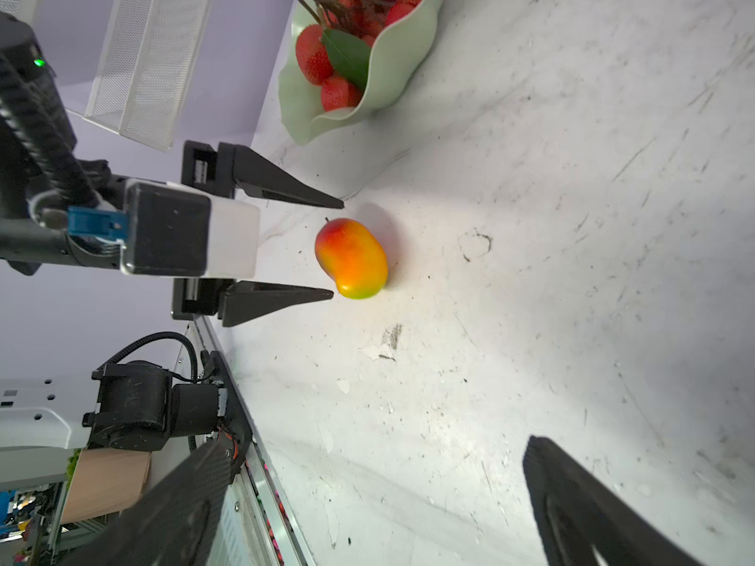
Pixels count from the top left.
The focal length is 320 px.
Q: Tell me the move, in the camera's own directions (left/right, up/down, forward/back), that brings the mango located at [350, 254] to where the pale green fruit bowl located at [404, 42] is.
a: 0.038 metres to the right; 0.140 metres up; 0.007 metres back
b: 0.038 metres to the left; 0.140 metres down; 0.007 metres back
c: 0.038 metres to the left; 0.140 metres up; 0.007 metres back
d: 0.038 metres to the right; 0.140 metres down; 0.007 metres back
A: a
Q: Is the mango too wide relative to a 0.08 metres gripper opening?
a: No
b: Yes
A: a
